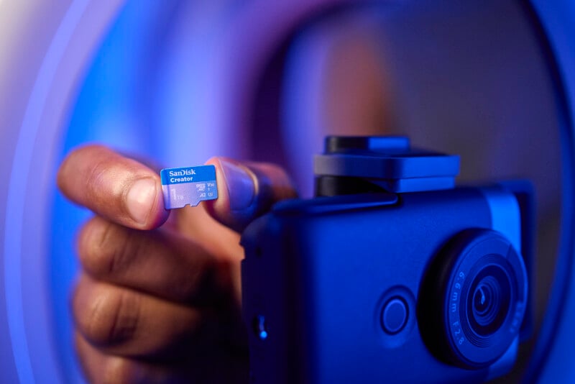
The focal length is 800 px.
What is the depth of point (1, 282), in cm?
20.5
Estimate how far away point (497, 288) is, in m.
0.247
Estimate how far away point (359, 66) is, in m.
0.308
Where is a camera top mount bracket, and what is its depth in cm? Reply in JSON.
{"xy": [380, 166], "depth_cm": 23.1}
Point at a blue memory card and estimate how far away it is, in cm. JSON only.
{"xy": [188, 185], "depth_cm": 21.4}
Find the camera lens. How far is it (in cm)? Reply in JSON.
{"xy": [472, 298], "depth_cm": 23.7}
